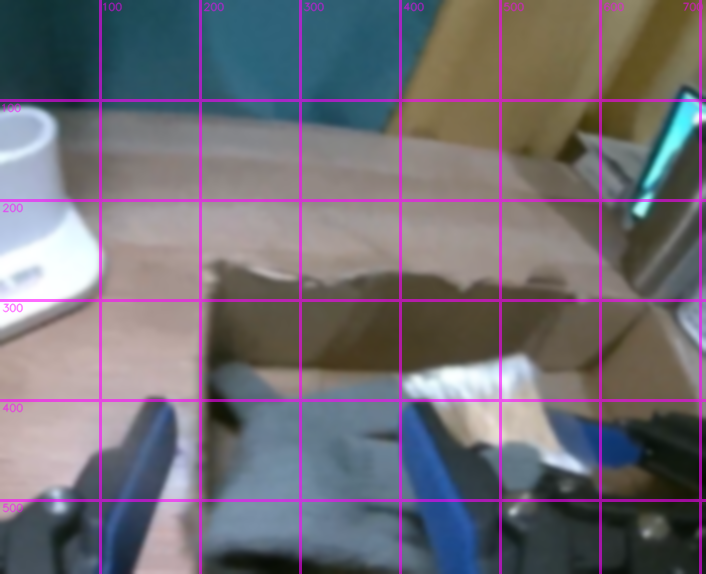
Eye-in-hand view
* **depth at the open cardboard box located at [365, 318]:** 20 cm
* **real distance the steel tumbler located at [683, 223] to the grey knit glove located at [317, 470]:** 36 cm
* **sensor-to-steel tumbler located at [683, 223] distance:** 33 cm
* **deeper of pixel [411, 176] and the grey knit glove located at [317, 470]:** pixel [411, 176]
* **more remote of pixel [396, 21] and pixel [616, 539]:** pixel [396, 21]
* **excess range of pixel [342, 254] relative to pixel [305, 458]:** 15 cm
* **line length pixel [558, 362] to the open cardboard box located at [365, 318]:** 14 cm
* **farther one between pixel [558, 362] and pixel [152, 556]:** pixel [558, 362]
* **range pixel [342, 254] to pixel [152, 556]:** 21 cm
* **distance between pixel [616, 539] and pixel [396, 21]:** 38 cm
